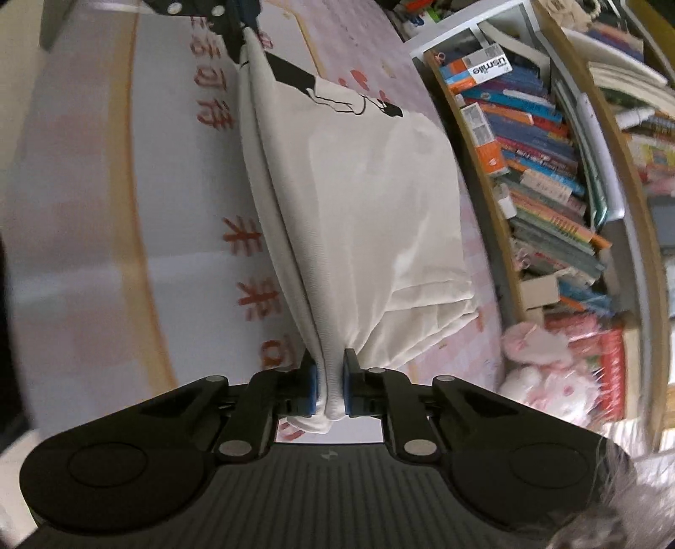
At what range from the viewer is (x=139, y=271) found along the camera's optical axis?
4.81 inches

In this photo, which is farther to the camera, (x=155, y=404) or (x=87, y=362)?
(x=87, y=362)

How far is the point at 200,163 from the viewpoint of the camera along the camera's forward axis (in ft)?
0.507

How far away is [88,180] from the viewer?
0.356 feet

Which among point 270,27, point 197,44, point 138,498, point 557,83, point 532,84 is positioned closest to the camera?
point 138,498

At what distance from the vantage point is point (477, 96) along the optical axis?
52.4cm

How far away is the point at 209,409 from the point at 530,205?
2.068 ft

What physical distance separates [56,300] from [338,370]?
12.0cm

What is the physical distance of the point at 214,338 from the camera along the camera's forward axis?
0.467 ft

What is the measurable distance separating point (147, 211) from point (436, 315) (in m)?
0.237

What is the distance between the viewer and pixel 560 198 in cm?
46.7

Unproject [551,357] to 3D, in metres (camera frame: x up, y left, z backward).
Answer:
(-0.121, -0.358, -0.395)

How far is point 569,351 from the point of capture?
394 mm

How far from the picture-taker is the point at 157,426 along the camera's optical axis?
0.183ft

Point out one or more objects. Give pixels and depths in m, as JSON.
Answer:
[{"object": "plush toys", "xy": [544, 372], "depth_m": 0.390}]

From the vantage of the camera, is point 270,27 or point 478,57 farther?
point 478,57

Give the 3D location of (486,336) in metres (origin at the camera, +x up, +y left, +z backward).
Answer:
(-0.080, -0.237, -0.415)

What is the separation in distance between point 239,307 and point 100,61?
17.2 centimetres
